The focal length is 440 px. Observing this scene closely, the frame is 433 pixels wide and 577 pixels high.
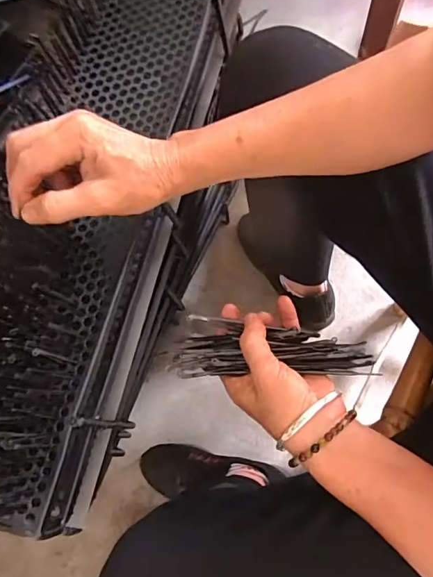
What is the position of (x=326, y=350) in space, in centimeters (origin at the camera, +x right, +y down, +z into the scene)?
(8.9, 5.2, 34.2)

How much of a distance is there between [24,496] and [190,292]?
0.514 metres

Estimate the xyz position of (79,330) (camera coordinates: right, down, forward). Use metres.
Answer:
(-0.113, 0.039, 0.391)

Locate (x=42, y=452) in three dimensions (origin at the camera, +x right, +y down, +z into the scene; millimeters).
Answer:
(-137, 136, 367)

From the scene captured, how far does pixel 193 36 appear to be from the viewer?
475mm

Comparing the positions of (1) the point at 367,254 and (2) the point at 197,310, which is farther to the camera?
(2) the point at 197,310

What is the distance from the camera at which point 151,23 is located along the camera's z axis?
1.609 feet

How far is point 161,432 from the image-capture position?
0.765m

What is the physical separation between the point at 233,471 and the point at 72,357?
0.359 meters

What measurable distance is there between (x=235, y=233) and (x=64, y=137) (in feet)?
1.855

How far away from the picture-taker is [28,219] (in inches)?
13.57

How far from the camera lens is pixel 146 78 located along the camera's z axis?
18.60 inches

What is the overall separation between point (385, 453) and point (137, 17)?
48.8 centimetres

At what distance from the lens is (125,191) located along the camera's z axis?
0.333 metres

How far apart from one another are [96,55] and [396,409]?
1.645 feet

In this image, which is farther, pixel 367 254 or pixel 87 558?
pixel 87 558

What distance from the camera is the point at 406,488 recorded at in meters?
0.287

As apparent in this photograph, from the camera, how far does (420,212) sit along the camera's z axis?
1.326 ft

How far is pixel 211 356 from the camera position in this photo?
0.356m

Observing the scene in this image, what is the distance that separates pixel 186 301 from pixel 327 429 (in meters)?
0.549
